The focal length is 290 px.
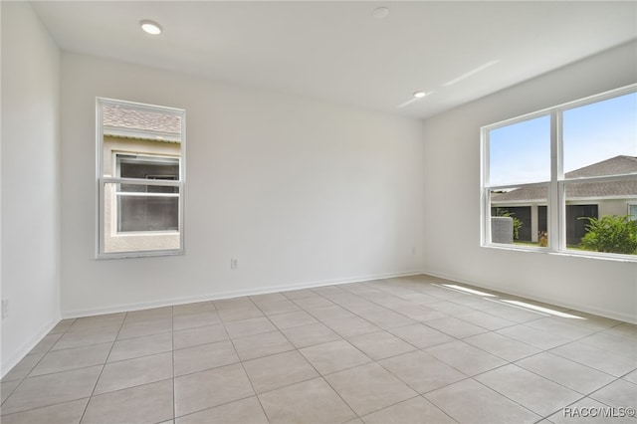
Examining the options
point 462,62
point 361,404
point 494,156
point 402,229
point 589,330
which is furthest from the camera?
point 402,229

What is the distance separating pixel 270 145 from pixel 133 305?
245cm

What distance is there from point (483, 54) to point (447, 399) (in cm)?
316

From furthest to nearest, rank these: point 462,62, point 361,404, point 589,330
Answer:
1. point 462,62
2. point 589,330
3. point 361,404

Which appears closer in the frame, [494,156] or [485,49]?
[485,49]

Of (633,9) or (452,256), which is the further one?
(452,256)

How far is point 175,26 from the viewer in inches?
102

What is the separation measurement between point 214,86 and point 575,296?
4.81m

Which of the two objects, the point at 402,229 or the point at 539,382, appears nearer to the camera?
the point at 539,382

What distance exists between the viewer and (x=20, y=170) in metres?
2.17

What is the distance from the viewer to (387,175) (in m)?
4.84

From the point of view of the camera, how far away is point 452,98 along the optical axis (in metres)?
4.16

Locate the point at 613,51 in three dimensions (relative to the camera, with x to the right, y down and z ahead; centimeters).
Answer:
(296, -161, 292)

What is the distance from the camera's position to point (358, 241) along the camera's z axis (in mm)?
4574

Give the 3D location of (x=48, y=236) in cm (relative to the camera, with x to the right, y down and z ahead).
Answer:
(-245, 22, 264)

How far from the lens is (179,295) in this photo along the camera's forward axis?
3406mm

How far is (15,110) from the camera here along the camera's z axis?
6.94 feet

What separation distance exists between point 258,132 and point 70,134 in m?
1.96

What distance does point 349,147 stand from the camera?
4512mm

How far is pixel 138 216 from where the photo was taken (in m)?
3.31

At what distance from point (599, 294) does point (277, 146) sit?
399cm

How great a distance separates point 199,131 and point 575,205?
14.6 ft

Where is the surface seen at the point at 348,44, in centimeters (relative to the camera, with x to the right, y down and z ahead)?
(30, -164, 285)
